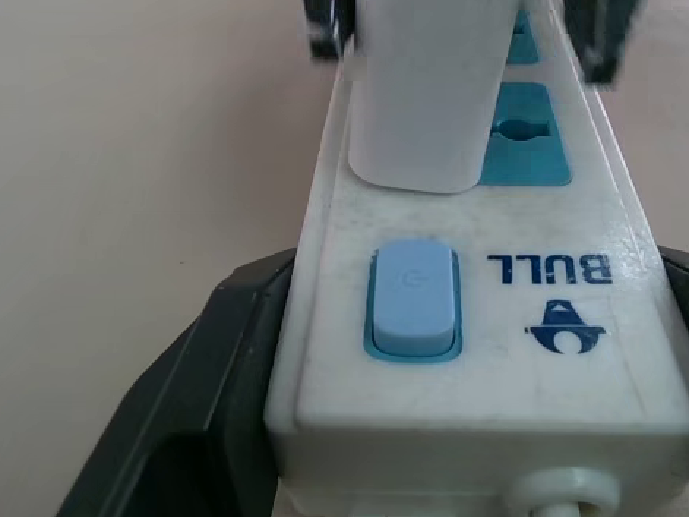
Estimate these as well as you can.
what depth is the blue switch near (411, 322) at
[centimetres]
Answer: 8 cm
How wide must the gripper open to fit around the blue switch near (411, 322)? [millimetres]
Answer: 12 mm
